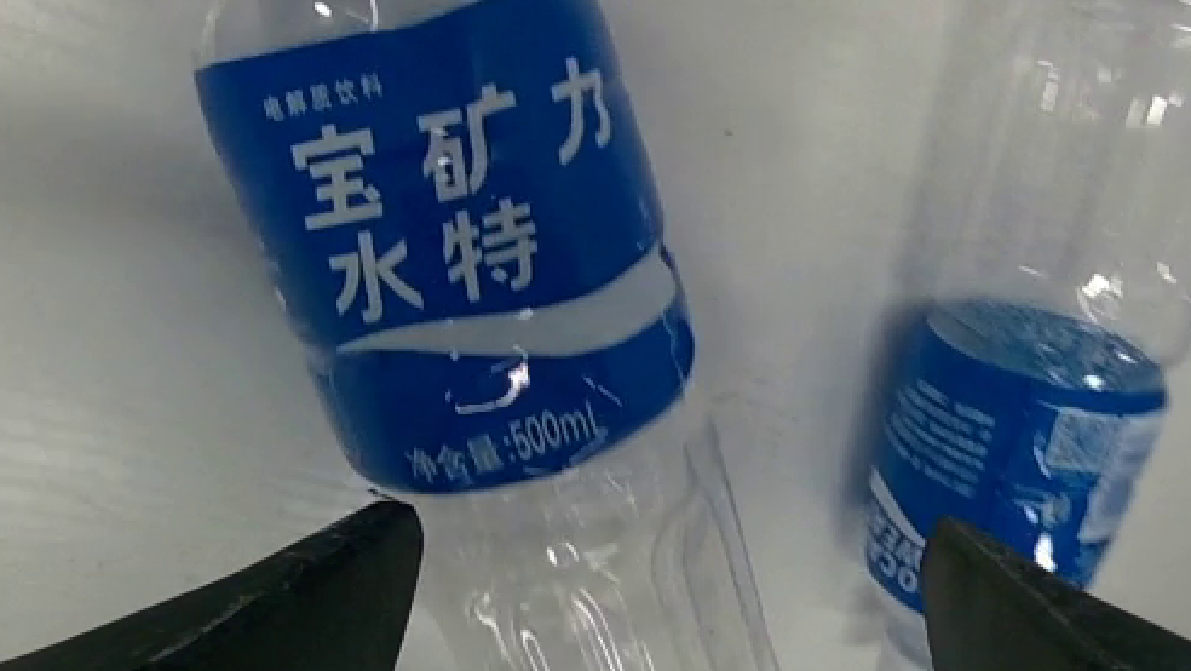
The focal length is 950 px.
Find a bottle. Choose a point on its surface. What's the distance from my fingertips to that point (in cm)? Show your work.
Where the fingertips would meet: pixel (665, 532), depth ≈ 14.9 cm
Bottle: pixel (417, 102), depth ≈ 12.3 cm
Forward = object depth - fingertip depth = 12.3 - 14.9 = -2.6 cm
Right of the fingertips ≈ -3.1 cm
Down from the fingertips ≈ -5.8 cm
Straight-line distance = sqrt(forward^2 + right^2 + down^2) = sqrt((-2.6)^2 + (-3.1)^2 + (-5.8)^2) = 7.1 cm
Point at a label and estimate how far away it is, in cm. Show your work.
Position in the image: (444, 180)
Edge pixels: (398, 30), (515, 480)
Span in pixels = sqrt((515 - 398)^2 + (480 - 30)^2) = 465 px
Physical span ≈ 6.5 cm
Depth = focal length * physical span / span in pixels = 950 * 6.5 / 465 = 13.3 cm
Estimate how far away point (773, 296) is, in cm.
23.1
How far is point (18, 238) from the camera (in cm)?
15.5
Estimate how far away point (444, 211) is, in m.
0.128
